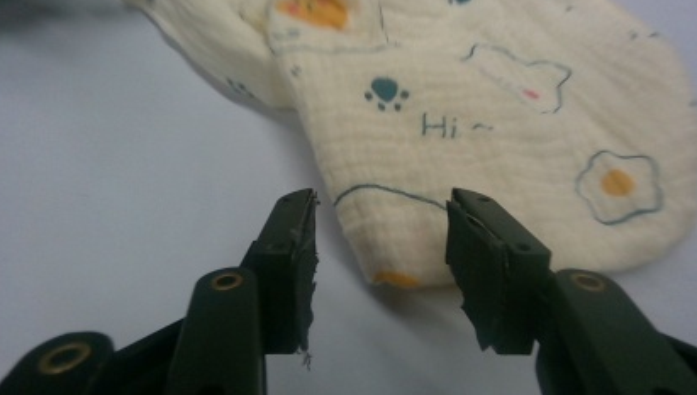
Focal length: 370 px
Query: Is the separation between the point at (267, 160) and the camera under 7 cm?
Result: no
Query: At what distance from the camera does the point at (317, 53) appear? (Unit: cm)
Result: 16.4 cm
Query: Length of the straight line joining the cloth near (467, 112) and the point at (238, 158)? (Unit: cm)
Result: 10.2 cm
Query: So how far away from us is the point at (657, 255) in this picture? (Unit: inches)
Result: 4.1 in
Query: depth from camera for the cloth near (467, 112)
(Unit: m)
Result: 0.155 m
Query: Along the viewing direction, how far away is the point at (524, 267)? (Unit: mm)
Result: 68 mm
